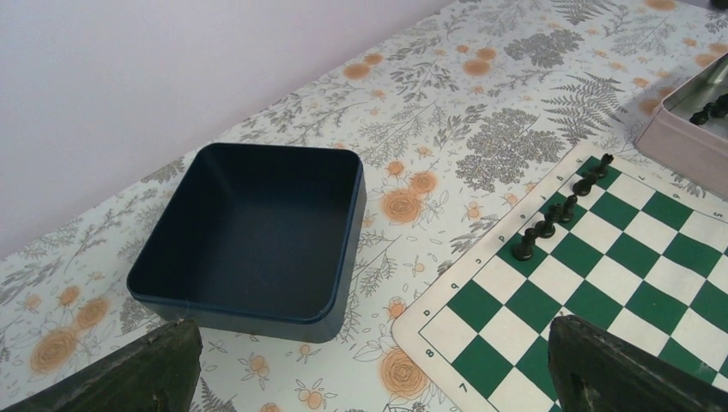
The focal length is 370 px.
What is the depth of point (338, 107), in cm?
52.2
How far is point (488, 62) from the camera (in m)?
0.56
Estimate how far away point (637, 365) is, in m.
0.07
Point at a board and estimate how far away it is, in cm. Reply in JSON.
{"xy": [627, 269], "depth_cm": 34.7}
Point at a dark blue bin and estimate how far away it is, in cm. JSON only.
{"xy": [244, 266], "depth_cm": 38.3}
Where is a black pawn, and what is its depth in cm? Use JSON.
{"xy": [522, 248], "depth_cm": 35.5}
